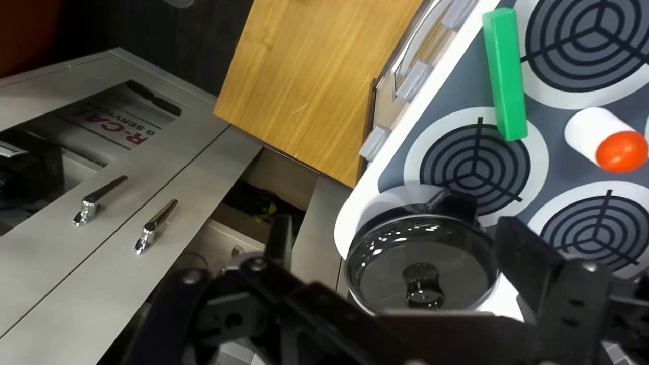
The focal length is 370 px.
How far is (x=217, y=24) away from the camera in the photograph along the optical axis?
1.09 meters

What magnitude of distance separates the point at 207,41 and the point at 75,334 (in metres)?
0.88

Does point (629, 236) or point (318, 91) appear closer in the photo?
point (629, 236)

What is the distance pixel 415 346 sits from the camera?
7.5 centimetres

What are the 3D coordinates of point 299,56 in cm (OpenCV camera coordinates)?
(-5.4, -27.0, 80.8)

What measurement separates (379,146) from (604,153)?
180mm

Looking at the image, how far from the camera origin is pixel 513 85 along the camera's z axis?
0.852 feet

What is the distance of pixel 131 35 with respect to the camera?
115.2cm

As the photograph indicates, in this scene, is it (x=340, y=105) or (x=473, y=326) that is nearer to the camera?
(x=473, y=326)

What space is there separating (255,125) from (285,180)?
12.77 inches

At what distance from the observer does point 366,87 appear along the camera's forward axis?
82.1cm

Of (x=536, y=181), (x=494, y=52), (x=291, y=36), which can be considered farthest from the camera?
(x=291, y=36)

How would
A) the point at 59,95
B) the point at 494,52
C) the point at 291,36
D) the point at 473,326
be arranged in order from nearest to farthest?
the point at 473,326
the point at 494,52
the point at 291,36
the point at 59,95

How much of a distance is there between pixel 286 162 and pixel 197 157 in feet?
1.01

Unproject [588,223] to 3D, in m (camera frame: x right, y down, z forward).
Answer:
(0.234, 0.036, 0.333)

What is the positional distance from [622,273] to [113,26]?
1.34 metres

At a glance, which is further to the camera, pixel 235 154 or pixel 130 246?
pixel 235 154

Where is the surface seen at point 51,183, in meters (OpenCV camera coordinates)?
(-0.568, 0.003, 0.784)

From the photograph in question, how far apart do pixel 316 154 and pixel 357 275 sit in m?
0.64

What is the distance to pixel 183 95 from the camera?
3.960 ft

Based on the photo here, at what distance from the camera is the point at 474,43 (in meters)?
0.28

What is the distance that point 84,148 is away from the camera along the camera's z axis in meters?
0.96

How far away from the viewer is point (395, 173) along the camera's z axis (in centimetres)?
33.7
